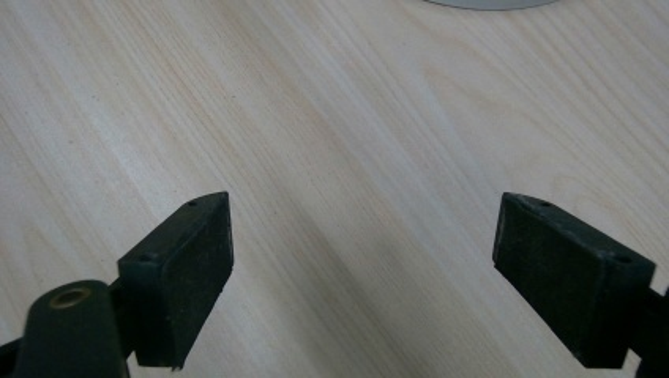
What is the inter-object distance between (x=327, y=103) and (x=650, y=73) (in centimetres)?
15.4

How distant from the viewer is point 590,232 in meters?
0.069

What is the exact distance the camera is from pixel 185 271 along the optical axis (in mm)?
71

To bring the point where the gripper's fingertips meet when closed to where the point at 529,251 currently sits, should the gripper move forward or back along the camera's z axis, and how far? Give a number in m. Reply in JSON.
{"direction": "back", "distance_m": 0.033}

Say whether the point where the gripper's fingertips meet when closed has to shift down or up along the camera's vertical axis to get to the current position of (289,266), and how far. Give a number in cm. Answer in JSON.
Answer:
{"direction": "down", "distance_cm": 2.5}

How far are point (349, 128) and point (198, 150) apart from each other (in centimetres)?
6.5

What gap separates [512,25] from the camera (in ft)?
0.533

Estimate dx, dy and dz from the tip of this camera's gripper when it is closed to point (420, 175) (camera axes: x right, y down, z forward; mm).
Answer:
(28, -12, 35)

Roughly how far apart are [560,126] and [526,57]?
0.119 ft

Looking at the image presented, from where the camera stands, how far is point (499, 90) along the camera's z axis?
156mm

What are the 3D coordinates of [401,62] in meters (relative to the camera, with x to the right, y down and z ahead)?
(0.031, -0.058, 0.156)

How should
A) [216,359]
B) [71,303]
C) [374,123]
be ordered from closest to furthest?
[71,303] → [216,359] → [374,123]

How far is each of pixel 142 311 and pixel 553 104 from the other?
0.176 metres

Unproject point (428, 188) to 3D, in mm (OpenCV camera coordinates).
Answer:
(40, 0, 146)

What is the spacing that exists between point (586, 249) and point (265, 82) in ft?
0.429

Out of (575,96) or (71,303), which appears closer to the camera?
(71,303)

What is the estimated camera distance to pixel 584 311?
6.4cm

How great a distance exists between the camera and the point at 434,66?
0.157 metres

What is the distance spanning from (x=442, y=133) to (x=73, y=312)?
0.456 ft

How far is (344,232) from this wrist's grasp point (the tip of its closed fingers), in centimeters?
3.1

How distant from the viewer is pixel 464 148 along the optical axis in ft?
0.493

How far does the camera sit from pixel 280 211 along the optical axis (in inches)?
5.57

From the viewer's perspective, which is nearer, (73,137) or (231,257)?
(231,257)

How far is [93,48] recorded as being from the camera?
15.1 centimetres

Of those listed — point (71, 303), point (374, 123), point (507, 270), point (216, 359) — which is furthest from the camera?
point (374, 123)

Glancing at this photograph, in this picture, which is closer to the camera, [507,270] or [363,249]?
[507,270]

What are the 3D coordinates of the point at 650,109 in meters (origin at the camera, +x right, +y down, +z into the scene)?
(0.147, -0.037, 0.158)
